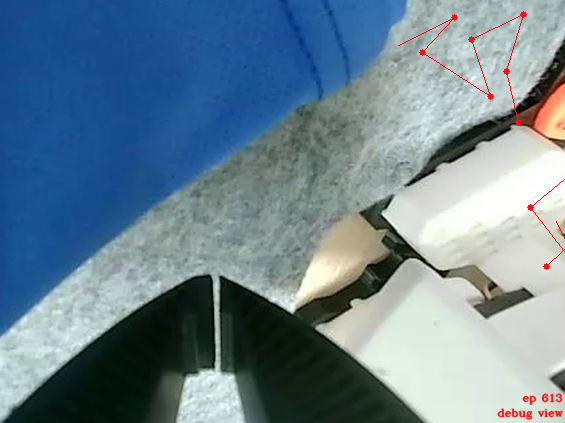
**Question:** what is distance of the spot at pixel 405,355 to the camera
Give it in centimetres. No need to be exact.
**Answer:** approx. 15 centimetres

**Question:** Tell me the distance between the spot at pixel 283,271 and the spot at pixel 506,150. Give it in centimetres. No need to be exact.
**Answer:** approx. 8 centimetres

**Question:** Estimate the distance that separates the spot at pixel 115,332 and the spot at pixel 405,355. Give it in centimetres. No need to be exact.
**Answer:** approx. 8 centimetres

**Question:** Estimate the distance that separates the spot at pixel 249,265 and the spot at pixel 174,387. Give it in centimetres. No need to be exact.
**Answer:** approx. 5 centimetres

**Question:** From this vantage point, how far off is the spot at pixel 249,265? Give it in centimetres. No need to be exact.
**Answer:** approx. 16 centimetres

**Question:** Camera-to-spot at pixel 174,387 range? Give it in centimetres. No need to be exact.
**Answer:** approx. 11 centimetres

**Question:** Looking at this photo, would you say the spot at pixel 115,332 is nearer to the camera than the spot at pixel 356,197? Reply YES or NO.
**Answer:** YES

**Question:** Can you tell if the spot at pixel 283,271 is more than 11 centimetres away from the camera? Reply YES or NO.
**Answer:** YES

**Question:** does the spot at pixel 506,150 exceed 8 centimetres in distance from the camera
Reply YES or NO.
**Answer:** YES

